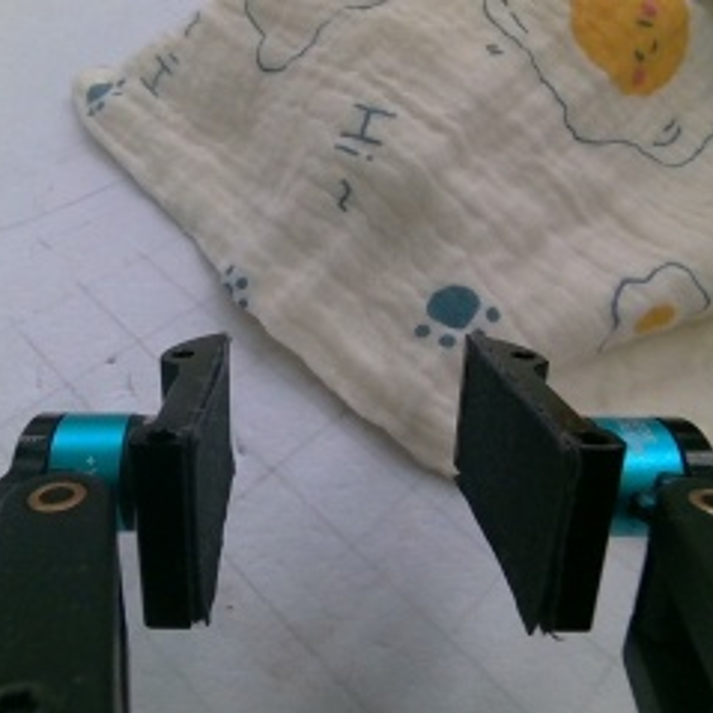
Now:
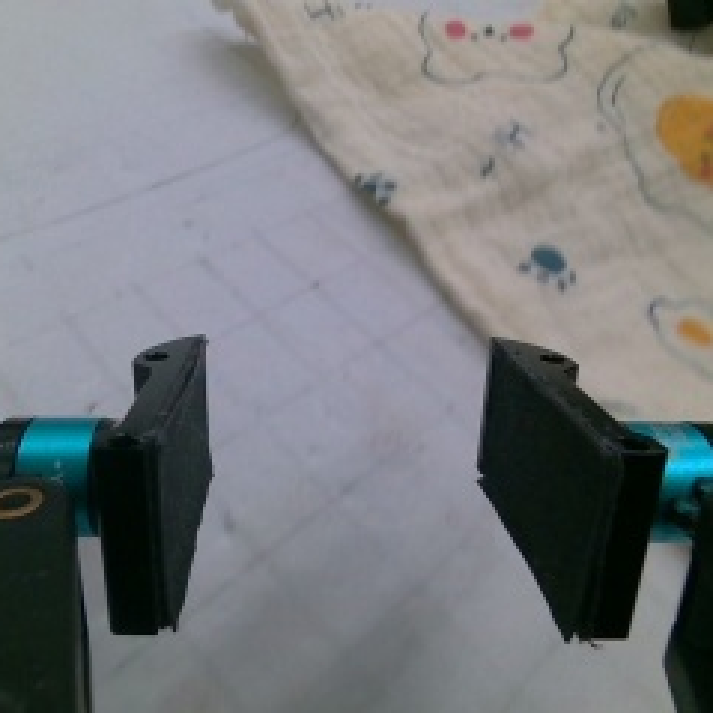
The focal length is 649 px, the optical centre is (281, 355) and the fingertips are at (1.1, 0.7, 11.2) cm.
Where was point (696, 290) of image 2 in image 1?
[663, 251]
